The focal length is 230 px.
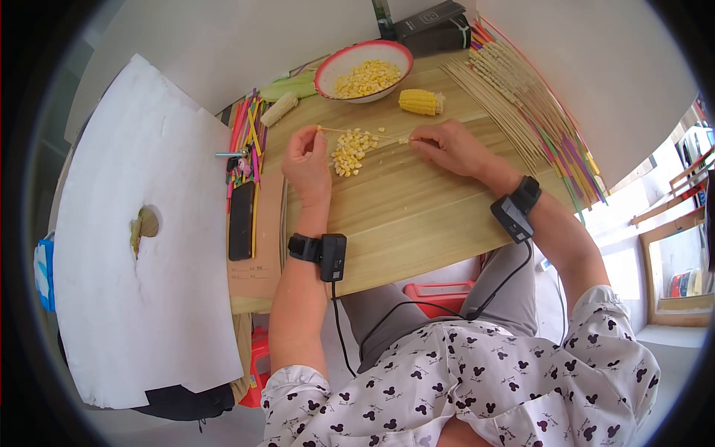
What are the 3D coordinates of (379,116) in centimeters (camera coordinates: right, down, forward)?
(0.7, -20.8, 42.1)

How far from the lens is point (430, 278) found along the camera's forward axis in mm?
1033

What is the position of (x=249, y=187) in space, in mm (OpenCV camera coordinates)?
(-272, -72, 435)

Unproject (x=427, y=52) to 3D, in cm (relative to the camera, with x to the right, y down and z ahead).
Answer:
(12.6, -40.9, 43.1)

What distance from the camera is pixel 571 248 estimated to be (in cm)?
23.6

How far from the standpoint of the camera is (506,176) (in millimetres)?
279

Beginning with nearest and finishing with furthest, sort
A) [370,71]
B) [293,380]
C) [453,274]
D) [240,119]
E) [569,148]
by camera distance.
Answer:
[293,380], [569,148], [370,71], [240,119], [453,274]

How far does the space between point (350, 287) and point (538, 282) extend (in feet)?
3.266

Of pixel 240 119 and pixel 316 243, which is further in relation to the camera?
pixel 240 119

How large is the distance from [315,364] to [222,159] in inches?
19.46

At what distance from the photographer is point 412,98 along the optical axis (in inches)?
14.58

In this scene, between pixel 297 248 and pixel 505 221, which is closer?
pixel 505 221

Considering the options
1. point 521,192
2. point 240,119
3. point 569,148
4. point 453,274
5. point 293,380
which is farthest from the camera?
point 453,274

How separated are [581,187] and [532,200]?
160mm

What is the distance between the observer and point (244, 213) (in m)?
0.420

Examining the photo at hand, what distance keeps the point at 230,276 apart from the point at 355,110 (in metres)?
0.443

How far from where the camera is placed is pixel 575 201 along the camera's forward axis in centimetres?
29.0

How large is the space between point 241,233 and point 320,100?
348 mm

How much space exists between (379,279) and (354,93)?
1.234 ft

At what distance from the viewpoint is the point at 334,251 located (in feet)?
1.010

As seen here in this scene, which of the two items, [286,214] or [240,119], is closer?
[286,214]

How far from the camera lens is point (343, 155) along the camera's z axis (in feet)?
1.335

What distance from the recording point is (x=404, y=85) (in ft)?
1.450
